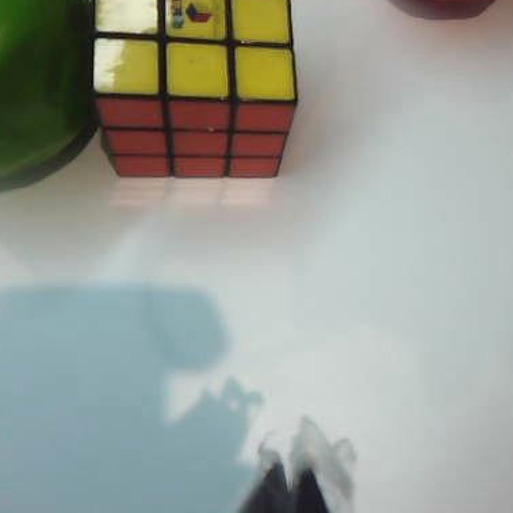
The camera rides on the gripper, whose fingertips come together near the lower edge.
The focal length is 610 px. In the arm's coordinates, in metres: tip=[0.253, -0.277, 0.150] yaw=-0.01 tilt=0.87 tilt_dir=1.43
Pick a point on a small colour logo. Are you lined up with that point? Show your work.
Small colour logo: at (190, 11)
Where the gripper would land if it went straight down: (259, 480)
Offset right in the picture ≈ -0.032 m
Offset up in the picture ≈ 0.128 m
Picture right, in the arm's axes = (cos(yaw), sin(yaw)) = (cos(-0.01), sin(-0.01)) = (1.000, -0.010)
Picture up, in the arm's axes = (-sin(yaw), cos(yaw)) = (0.010, 1.000)
Move = offset right × picture right + offset up × picture up = -0.032 × (1.000, -0.010) + 0.128 × (0.010, 1.000) = (-0.031, 0.128) m
Goal = tip + move = (0.253, -0.277) + (-0.031, 0.128) = (0.222, -0.149) m
Distance to move = √((-0.031)² + 0.128²) = 0.132 m
Lined up (within 0.02 m)? 0.132 ≥ 0.02, so no
